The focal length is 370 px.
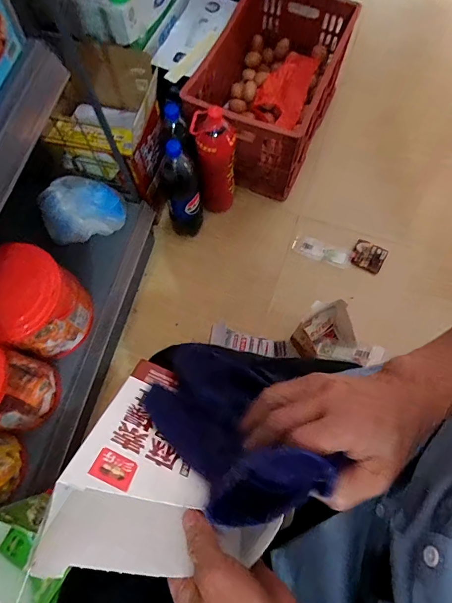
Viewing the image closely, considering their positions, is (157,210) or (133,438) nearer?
(133,438)

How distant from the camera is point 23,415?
0.620m

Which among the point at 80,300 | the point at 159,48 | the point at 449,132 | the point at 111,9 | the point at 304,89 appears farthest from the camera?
the point at 449,132

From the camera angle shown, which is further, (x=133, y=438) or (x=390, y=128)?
(x=390, y=128)

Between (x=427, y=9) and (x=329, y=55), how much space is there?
1.135 feet

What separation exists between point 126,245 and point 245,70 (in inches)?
27.71

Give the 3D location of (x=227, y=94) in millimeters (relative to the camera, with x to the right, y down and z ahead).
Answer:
(5, -586, 1056)

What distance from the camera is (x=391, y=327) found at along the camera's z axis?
0.919 meters

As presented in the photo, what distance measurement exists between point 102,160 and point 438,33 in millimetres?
1097

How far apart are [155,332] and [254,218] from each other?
41.7 cm

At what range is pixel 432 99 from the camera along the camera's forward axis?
1.238m

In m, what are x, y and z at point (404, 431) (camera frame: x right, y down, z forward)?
(0.123, 0.089, 0.256)

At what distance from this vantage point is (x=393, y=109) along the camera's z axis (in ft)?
4.242

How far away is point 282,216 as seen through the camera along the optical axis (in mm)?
1050

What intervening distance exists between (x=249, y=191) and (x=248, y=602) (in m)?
0.957

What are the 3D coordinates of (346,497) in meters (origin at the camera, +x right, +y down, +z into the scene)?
(0.077, 0.125, 0.237)

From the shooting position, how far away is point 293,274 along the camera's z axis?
3.210 feet

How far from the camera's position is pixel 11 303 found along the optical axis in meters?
0.592

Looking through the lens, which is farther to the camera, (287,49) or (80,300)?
(287,49)

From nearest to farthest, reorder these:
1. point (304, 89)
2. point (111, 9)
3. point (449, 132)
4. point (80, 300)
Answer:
point (80, 300) < point (111, 9) < point (304, 89) < point (449, 132)

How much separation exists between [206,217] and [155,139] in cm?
24.9

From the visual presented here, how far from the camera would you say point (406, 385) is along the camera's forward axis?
28.4cm

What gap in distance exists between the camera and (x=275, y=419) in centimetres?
25.3
